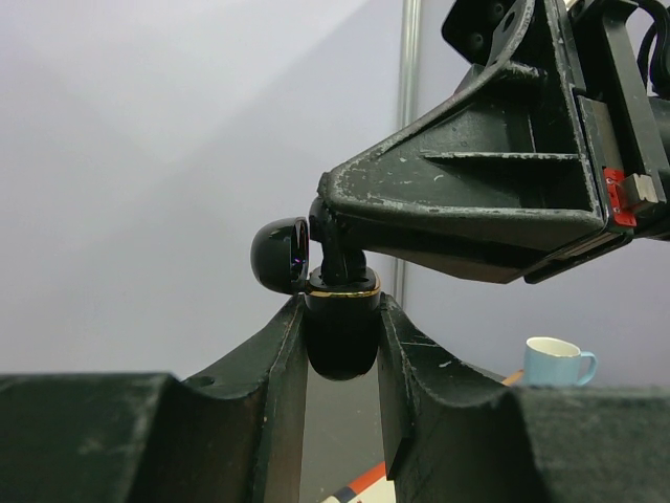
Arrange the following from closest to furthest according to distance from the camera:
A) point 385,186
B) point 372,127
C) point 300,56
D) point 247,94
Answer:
point 385,186, point 247,94, point 300,56, point 372,127

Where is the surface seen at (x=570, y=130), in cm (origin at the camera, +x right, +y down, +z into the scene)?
(7.4, -3.9, 13.0)

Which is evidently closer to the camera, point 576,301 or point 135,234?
point 135,234

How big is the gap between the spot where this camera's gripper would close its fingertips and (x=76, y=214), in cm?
60.2

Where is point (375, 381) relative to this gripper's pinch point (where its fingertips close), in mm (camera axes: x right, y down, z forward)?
(65, 227, 628)

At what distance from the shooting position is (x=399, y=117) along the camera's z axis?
101.1 centimetres

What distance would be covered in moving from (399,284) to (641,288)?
20.91 inches

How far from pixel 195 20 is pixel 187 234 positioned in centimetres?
35.4

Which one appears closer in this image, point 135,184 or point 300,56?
point 135,184

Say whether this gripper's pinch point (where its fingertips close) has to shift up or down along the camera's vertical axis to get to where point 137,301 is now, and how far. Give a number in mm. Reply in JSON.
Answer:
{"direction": "down", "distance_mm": 62}

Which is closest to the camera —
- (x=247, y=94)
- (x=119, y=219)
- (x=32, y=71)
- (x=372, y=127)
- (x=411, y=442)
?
(x=411, y=442)

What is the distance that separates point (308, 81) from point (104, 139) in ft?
1.324

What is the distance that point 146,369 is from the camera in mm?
697

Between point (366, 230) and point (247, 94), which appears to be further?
point (247, 94)

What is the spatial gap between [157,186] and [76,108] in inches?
6.01

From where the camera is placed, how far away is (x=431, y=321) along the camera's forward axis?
1018 millimetres

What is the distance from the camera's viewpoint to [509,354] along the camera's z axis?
0.863 m

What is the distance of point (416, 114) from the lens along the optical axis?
101.1cm

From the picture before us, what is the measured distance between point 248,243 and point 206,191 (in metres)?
0.129

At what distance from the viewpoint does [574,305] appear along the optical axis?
2.486 ft

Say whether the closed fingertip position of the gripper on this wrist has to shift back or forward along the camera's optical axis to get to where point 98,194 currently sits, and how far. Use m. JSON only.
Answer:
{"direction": "forward", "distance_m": 0.466}

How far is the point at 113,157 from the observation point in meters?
0.620

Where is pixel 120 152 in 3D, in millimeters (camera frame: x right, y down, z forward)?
(-339, -154, 626)

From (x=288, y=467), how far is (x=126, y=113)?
0.671 meters

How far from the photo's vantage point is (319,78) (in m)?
0.844

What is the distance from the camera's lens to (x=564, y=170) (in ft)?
0.422

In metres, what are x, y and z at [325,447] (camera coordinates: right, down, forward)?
(-0.022, 0.275, 0.573)
